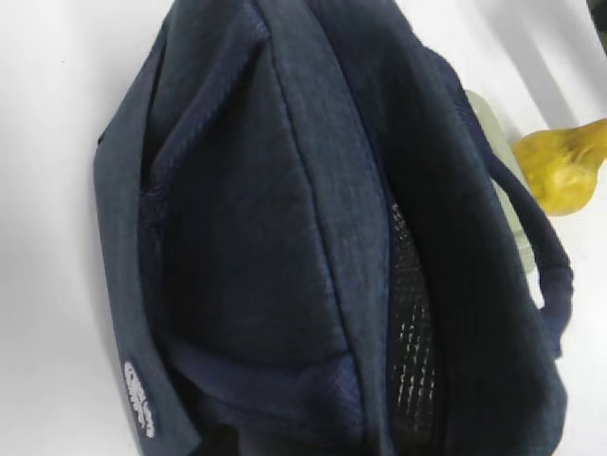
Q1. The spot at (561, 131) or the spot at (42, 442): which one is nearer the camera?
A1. the spot at (42, 442)

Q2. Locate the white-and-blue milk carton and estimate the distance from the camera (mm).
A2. no white-and-blue milk carton visible

